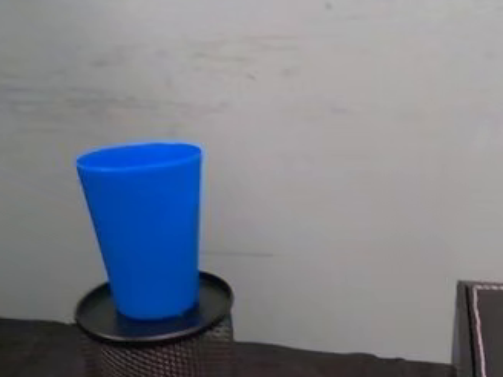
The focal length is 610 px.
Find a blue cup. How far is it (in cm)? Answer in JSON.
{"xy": [141, 187], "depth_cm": 27.5}
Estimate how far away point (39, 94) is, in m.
0.767
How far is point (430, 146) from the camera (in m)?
0.675
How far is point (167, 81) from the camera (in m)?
0.721
